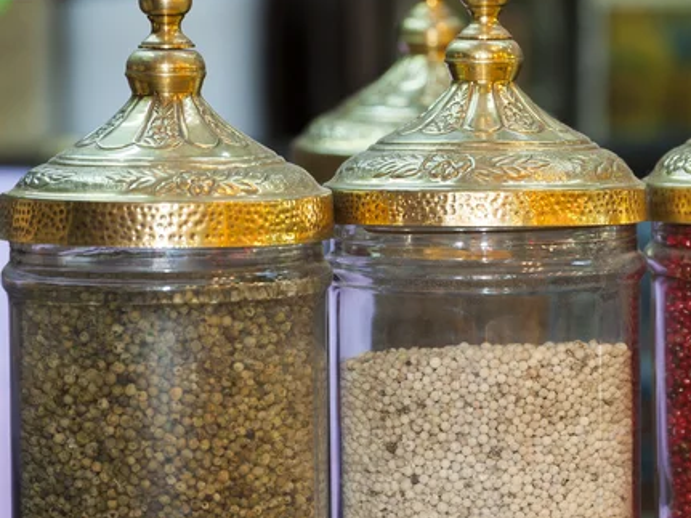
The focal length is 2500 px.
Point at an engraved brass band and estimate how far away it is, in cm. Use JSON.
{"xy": [491, 209], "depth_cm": 100.4}
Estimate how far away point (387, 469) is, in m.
1.04
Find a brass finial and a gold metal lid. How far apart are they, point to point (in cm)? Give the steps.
Brass finial: pixel (165, 39), depth ~ 101.9 cm
Gold metal lid: pixel (486, 146), depth ~ 102.9 cm
Difference across the image ~ 13.8 cm
Depth difference = 102.9 - 101.9 = 1.0 cm
Total distance = sqrt(difference across the image**2 + depth difference**2) = sqrt(13.8**2 + 1.0**2) = 13.8 cm
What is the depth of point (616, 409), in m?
1.05
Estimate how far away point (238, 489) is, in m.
0.99
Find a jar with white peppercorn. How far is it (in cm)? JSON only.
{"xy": [488, 340], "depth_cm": 102.7}
